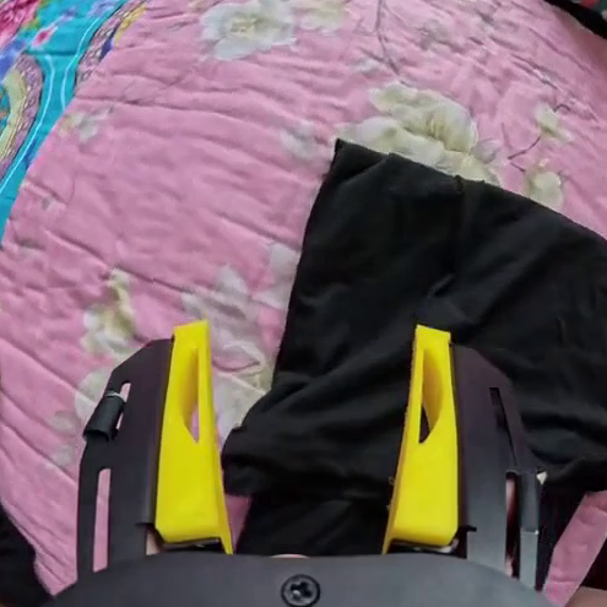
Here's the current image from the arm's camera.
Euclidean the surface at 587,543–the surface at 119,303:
0.680 meters.
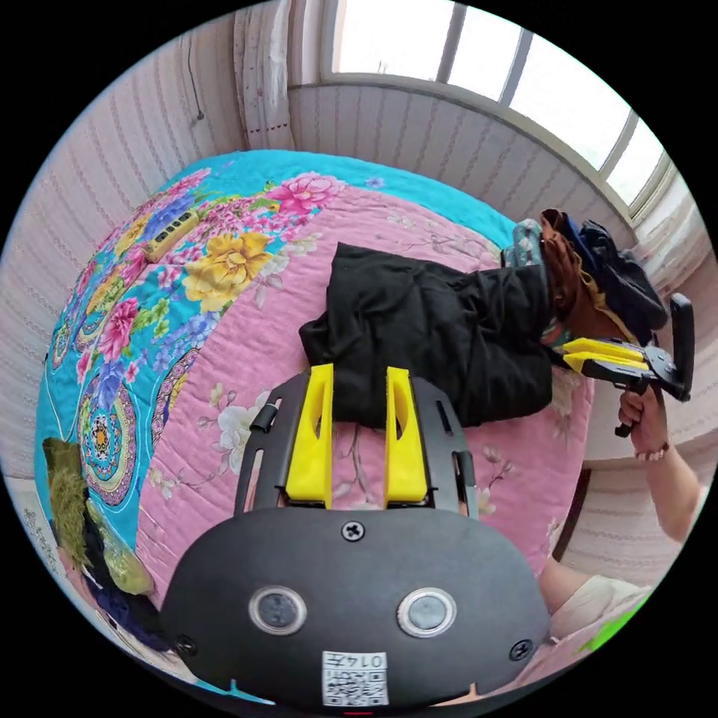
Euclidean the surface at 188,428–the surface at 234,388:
0.130 meters.
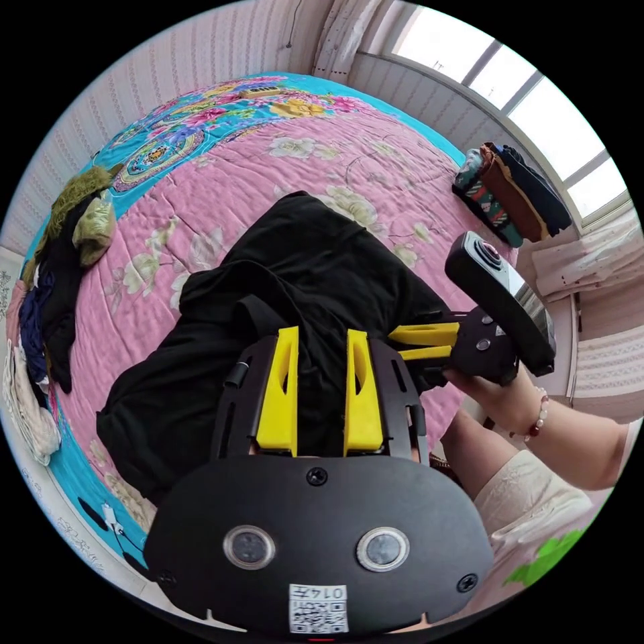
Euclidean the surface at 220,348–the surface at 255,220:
0.260 meters.
